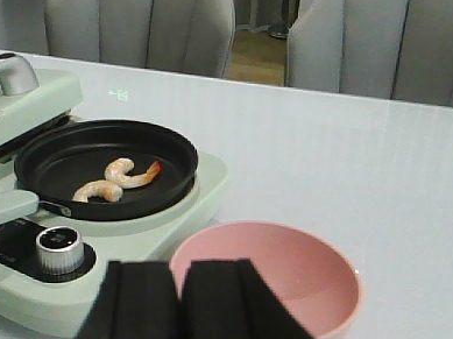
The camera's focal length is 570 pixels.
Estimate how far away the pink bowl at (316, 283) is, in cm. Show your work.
True span ≈ 12.8 cm
Edge pixels: (185, 241), (359, 304)
Span in pixels = √((359 − 185)² + (304 − 241)²) = 185 px
Distance from the camera = focal length × true span / span in pixels = 570 × 12.8 / 185 = 39.4 cm
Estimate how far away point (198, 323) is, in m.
0.094
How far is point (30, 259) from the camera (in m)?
0.407
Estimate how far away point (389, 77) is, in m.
1.253
